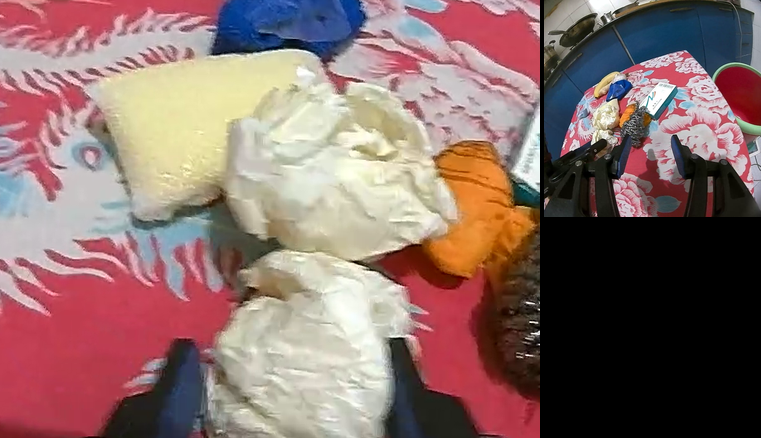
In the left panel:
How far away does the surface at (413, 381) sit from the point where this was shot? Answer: 10.0 centimetres
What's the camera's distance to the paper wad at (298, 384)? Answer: 10.4 centimetres
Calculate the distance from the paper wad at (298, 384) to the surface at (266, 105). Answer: 7.1 centimetres
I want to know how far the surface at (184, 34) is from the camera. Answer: 22.5 centimetres
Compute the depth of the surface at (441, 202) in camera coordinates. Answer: 13.7 centimetres
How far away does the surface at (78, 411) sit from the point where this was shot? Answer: 12.2 centimetres
